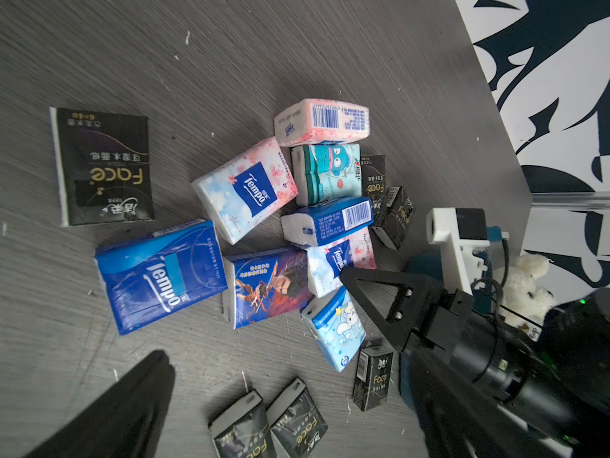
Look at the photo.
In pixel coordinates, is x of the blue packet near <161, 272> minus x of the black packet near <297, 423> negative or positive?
negative
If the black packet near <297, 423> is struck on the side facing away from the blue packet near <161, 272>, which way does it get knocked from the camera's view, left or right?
left
